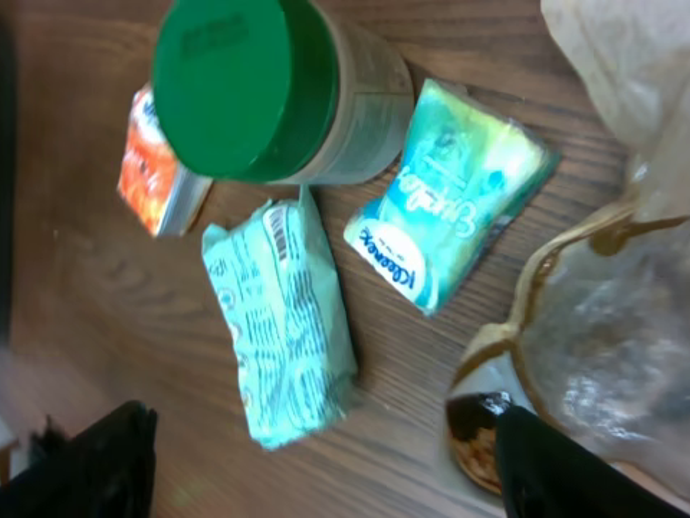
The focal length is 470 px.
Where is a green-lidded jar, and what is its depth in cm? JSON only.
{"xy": [281, 85], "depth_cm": 13.3}
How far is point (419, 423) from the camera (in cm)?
21.6
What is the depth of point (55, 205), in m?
0.393
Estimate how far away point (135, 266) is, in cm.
33.4
